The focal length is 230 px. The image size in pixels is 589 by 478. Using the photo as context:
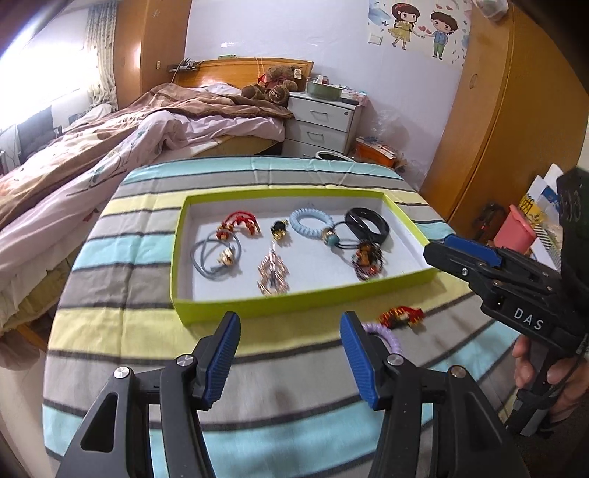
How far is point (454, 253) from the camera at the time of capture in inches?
5.05

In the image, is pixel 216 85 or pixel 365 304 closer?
pixel 365 304

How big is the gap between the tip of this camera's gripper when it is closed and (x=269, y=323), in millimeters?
57

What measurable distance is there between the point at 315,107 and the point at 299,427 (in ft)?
4.42

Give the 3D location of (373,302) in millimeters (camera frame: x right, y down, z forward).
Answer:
(79, 44, 210)

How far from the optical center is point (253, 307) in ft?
0.55

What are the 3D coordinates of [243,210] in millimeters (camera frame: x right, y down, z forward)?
(-60, -57, 268)

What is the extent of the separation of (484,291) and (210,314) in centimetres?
18.7

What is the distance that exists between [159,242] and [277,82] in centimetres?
147.0

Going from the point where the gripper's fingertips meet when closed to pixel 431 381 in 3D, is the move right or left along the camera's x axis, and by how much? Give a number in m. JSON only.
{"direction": "right", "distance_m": 0.052}

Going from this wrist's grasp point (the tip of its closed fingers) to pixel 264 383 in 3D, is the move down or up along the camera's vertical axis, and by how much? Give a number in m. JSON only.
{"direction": "down", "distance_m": 0.057}

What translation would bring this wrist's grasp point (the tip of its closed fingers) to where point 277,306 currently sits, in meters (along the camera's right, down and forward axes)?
(-0.012, 0.004, 0.044)

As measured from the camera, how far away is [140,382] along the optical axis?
0.06m

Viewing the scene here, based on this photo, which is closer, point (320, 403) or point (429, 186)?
point (320, 403)

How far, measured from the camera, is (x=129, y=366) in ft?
0.42

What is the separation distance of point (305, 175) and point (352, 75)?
1467mm

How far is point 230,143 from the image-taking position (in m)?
0.90

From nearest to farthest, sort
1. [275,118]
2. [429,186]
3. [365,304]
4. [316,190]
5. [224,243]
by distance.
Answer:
[365,304] < [224,243] < [316,190] < [275,118] < [429,186]

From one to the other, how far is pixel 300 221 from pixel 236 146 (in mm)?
865

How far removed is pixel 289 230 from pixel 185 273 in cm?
12.7

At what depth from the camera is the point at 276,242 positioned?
0.25 m

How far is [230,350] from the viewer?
0.10m

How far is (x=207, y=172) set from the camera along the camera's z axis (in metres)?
0.34

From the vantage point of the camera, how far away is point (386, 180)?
431mm

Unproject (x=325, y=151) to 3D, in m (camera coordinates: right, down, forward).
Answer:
(0.198, -0.630, 1.227)

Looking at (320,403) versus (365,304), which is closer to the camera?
(320,403)

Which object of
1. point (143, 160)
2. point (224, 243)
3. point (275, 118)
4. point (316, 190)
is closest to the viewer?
point (224, 243)
